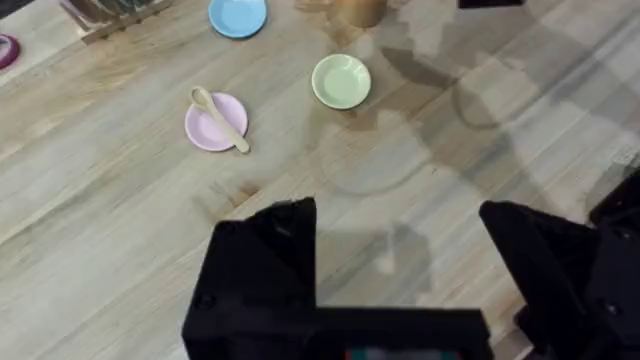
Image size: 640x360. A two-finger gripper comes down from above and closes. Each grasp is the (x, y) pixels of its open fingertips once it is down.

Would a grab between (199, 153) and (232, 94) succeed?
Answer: Yes

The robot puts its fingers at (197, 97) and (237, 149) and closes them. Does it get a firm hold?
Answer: No

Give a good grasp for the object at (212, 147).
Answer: [[185, 139], [247, 107]]

